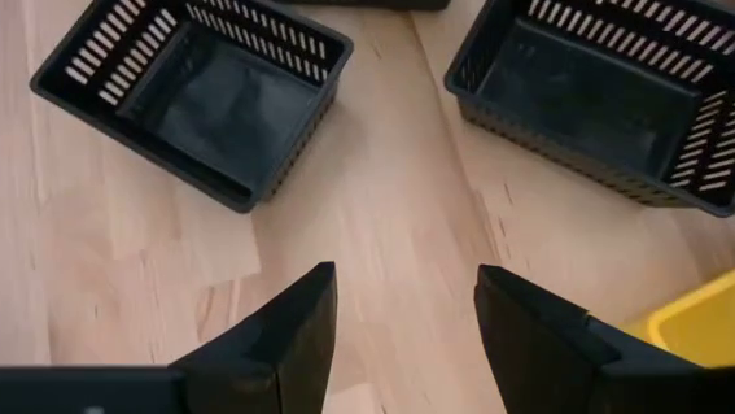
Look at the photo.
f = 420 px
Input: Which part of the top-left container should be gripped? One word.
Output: Rim
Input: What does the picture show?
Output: A gripper is held over a light wooden surface with empty black slotted baskets and part of a yellow object.
Input: quick check: pixel (x=633, y=354) or pixel (x=476, y=406) closer to cam?
Output: Closer: pixel (x=633, y=354)
Input: depth of the black baskets at (x=193, y=81)
Report lengths in millimetres.
Output: Roughly 289 millimeters.
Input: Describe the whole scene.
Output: Two dark plastic baskets with slotted sides sit on a pale wood surface, one at the upper left and one at the upper right, and both look empty. Part of another dark object shows at the top edge, and a yellow object is partly visible at the lower right. Two black gripper fingers reach in from the bottom with nothing between them.
